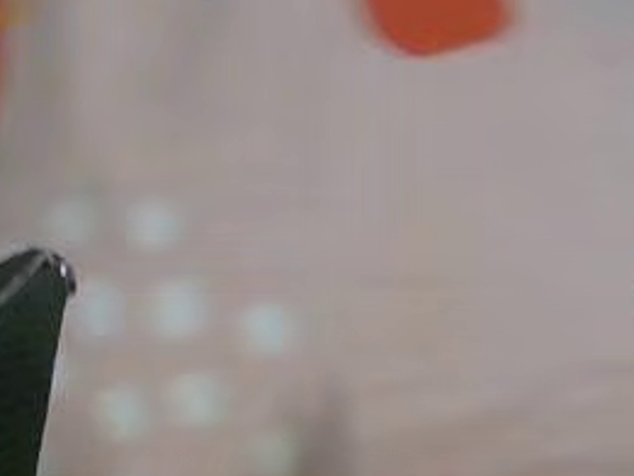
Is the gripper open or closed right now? Can't tell from this view
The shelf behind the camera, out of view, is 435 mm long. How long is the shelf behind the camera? The shelf behind the camera is 435 mm long.
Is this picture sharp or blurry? Mostly blurry
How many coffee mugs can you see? None
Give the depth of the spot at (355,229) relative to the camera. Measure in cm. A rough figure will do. about 24 centimeters
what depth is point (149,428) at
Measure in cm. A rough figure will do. about 24 centimeters
